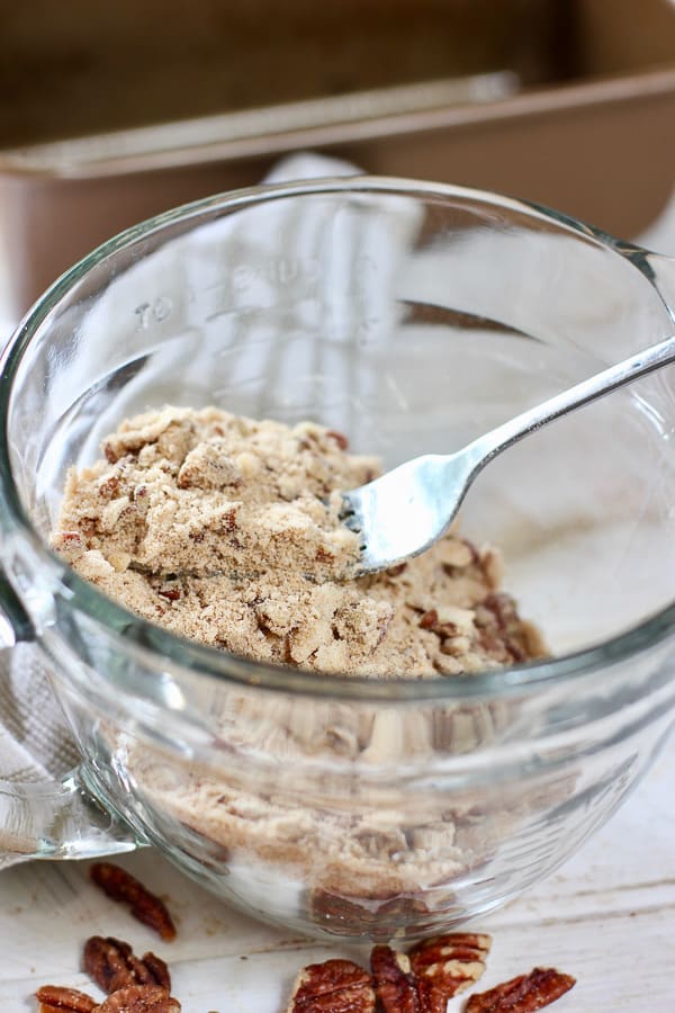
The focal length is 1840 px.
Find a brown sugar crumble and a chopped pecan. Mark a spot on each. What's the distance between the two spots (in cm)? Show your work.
Brown sugar crumble: at (275, 553), depth ≈ 50.0 cm
Chopped pecan: at (134, 897), depth ≈ 51.6 cm
Offset in the image plane ≈ 10.5 cm
Depth offset = 51.6 − 50.0 = 1.6 cm
Total distance = √(offset in the image plane² + depth offset²) = √(10.5² + 1.6²) = 10.6 cm
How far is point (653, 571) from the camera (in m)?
0.570
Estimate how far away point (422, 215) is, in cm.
57.3
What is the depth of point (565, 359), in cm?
58.0
